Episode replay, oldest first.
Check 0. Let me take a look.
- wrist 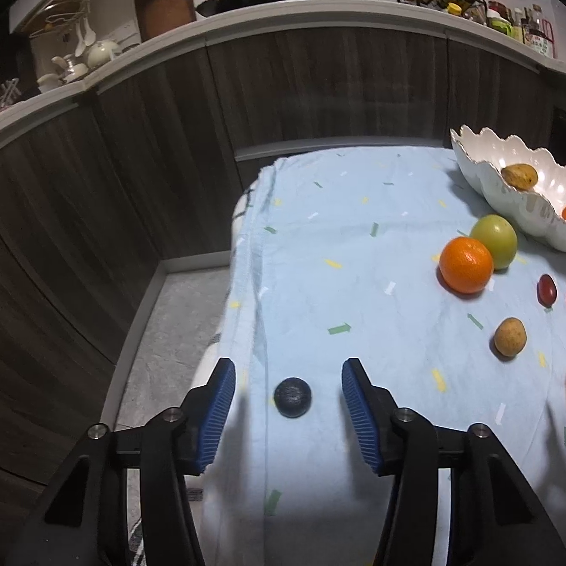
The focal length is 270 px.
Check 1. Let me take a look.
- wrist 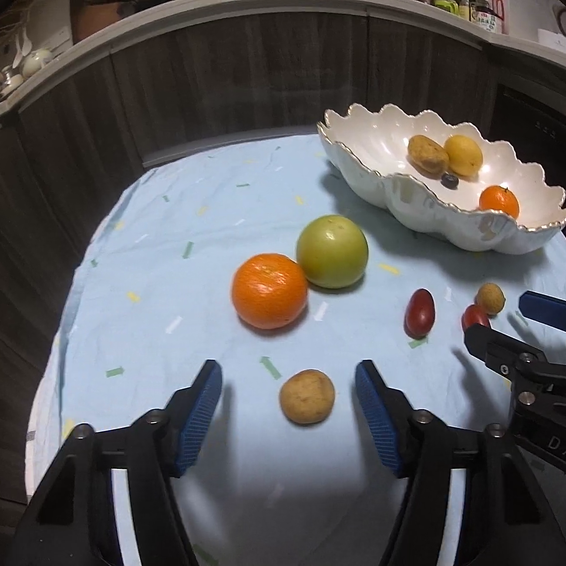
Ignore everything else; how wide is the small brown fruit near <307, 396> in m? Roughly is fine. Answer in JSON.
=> {"result_m": 0.03}
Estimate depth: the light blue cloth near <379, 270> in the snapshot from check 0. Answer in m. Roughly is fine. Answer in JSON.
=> {"result_m": 0.20}
